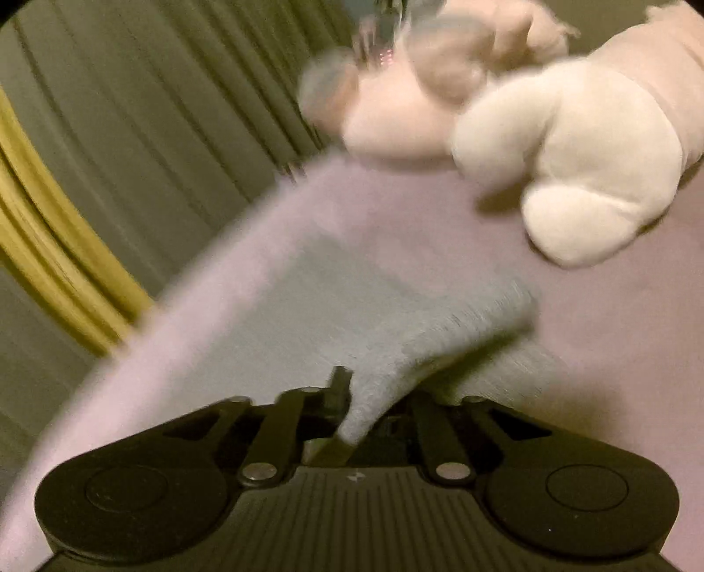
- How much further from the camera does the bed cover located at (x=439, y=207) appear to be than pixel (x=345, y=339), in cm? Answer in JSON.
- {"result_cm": 5.9}
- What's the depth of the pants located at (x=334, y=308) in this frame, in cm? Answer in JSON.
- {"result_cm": 26.9}
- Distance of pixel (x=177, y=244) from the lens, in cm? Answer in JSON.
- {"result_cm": 96.4}
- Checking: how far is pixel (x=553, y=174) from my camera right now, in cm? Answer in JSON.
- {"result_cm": 18.0}
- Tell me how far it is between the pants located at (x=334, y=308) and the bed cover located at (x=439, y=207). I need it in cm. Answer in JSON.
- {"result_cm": 14.1}
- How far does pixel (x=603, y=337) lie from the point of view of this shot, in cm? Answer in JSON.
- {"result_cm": 15.6}
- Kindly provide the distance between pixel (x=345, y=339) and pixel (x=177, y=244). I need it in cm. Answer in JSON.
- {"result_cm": 95.9}
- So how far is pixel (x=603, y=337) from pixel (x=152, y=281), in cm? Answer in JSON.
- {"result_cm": 114.9}
